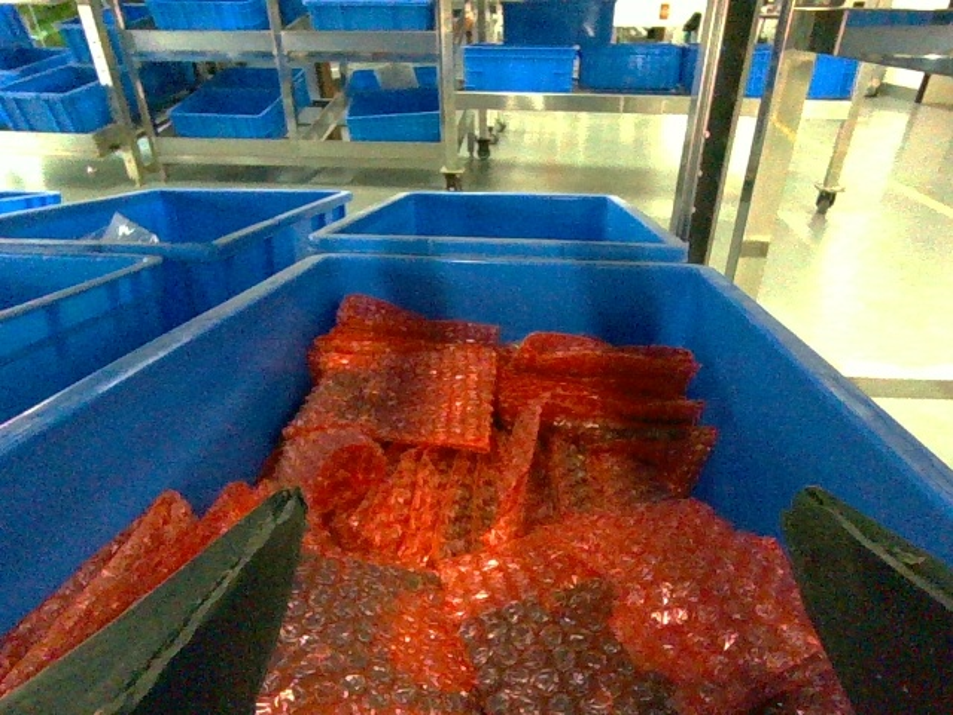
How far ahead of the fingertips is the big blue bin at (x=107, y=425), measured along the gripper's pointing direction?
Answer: 139 millimetres.
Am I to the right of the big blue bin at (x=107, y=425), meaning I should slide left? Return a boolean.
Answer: True
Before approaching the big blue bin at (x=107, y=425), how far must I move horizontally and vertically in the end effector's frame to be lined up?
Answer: Left 181 millimetres, down 85 millimetres.
